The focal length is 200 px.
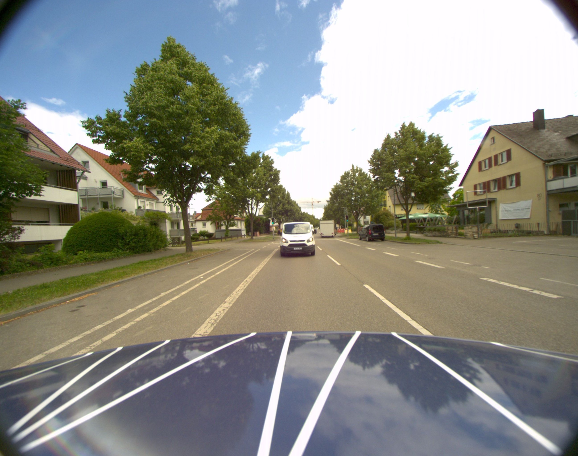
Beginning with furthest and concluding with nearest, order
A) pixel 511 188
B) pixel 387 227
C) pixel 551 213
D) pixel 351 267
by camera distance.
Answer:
1. pixel 387 227
2. pixel 511 188
3. pixel 551 213
4. pixel 351 267

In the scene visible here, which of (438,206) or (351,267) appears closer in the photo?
(351,267)

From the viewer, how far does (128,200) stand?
85.0 feet

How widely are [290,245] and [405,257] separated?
19.8 feet

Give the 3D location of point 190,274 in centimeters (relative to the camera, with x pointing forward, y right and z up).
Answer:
(805, -396, -177)

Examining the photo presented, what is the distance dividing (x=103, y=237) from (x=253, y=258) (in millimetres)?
8524

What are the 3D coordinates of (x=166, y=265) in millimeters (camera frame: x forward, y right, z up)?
(9509, -5777, -1677)

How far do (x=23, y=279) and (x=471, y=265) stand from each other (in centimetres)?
1678

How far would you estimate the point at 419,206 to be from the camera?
45637mm

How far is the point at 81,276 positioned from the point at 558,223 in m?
32.5

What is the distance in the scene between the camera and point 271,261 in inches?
411

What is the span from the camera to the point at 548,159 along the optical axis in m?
17.1

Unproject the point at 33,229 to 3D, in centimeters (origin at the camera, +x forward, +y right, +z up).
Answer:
(1337, -1690, 4)

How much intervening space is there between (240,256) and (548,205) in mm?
25941

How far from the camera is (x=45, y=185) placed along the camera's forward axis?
24.7 ft

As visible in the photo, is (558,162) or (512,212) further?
(512,212)

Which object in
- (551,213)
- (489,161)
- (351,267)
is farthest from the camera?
(489,161)

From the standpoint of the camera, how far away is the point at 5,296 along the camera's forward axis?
5.43 metres

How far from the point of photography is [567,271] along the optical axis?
6.68 metres

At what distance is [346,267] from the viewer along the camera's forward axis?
8.40 metres

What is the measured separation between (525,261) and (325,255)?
859 centimetres

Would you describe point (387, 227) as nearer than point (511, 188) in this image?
No

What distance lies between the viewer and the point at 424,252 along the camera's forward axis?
12347 mm
